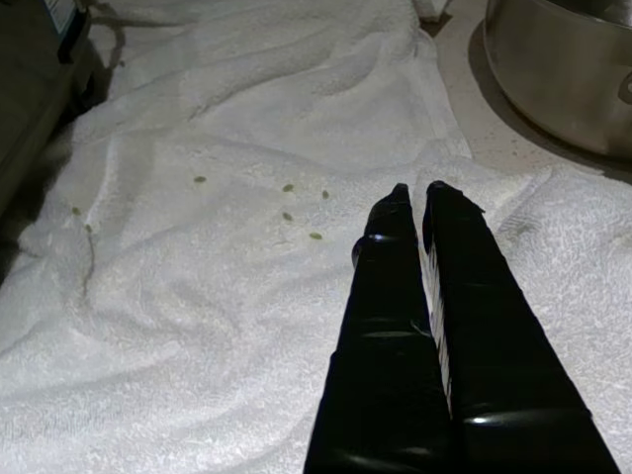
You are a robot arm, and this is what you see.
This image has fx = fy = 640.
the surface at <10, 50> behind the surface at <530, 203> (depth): 8 centimetres
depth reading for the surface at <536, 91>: 43 centimetres
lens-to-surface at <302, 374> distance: 34 centimetres
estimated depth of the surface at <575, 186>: 31 centimetres
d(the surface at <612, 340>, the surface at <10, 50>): 36 centimetres
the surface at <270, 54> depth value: 52 centimetres
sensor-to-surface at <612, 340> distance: 26 centimetres
